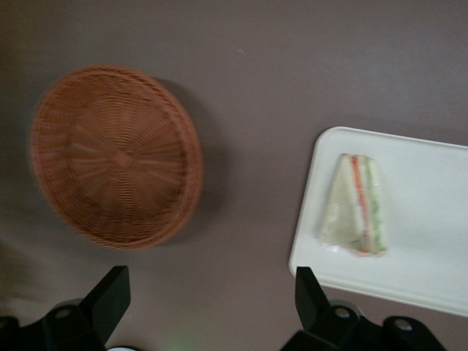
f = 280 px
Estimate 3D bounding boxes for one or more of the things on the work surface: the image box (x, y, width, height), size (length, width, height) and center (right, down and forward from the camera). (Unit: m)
1. brown wicker basket: [31, 65, 172, 184]; [0.285, 0.280, 0.058]; [-0.187, -0.026, 0.468] m

